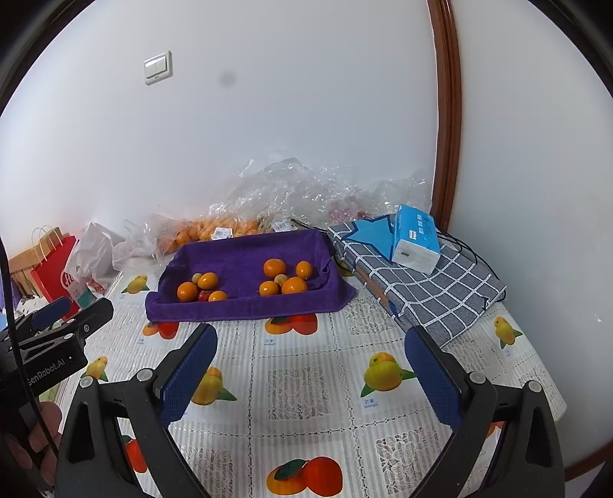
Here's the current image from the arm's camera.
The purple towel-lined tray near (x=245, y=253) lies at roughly 528mm from the camera.
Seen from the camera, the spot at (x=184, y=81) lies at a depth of 419mm.
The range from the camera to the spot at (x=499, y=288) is 337mm.
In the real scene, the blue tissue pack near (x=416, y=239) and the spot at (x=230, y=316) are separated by 353mm, point to point.
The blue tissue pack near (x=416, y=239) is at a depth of 404mm.
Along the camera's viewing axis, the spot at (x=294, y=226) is 563mm out.
